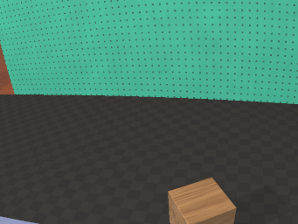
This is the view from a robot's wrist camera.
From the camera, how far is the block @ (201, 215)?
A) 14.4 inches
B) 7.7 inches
B)

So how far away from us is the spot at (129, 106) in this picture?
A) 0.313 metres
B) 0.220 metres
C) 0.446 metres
C)

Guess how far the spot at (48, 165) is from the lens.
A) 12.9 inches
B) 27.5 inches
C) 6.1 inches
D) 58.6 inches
A)

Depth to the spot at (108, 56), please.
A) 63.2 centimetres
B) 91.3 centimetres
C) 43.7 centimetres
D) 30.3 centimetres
A)

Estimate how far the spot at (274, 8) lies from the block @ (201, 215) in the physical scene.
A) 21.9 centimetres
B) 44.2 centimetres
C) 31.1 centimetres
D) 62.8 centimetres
B)

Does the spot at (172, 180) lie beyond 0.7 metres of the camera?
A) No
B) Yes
A)

